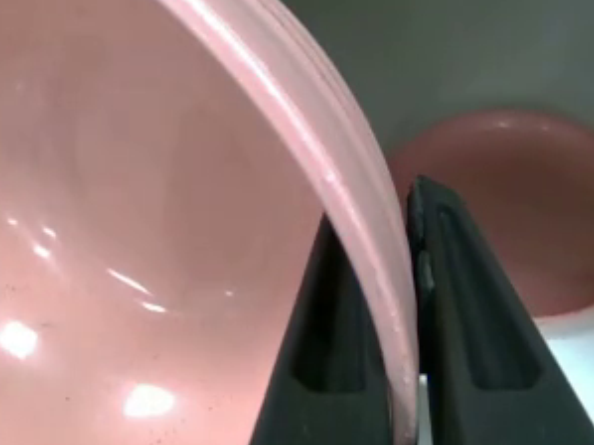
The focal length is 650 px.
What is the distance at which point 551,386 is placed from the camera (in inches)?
2.92

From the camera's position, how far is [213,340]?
0.154 metres

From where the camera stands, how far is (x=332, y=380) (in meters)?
0.080

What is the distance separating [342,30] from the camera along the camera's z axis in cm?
53.0

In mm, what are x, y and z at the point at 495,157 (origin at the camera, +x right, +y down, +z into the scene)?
(127, -41, 405)

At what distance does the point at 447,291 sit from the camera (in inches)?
3.44

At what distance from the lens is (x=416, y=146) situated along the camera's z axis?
16.51 inches

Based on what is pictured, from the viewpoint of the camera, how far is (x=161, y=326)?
0.526 feet

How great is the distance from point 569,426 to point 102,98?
0.115 m

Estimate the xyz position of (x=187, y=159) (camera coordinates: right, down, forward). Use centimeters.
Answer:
(-2.4, -1.4, 14.5)

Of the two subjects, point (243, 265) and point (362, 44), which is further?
point (362, 44)

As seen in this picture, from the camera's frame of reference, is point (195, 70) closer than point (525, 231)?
Yes

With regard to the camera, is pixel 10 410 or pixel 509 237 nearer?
pixel 10 410

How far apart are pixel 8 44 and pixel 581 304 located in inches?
11.78

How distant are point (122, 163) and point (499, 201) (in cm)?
28.9

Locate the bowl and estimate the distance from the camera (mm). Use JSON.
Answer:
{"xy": [14, 213], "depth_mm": 160}

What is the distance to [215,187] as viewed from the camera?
0.476 feet

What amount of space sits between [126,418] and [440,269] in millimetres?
99
